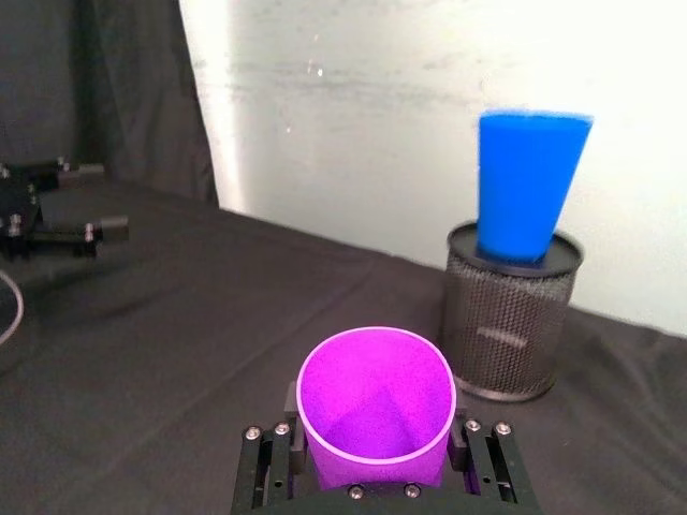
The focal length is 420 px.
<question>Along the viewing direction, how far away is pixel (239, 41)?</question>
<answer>roughly 86.2 cm</answer>
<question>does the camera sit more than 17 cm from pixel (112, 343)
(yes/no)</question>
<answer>yes</answer>
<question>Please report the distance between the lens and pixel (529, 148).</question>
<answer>roughly 22.6 cm</answer>
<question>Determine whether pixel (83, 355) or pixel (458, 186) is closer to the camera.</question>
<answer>pixel (83, 355)</answer>
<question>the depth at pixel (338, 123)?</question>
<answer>roughly 80.2 cm</answer>
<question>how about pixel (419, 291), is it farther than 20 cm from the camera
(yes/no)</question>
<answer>yes</answer>
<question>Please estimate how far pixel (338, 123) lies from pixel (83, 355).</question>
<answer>roughly 61.3 cm</answer>
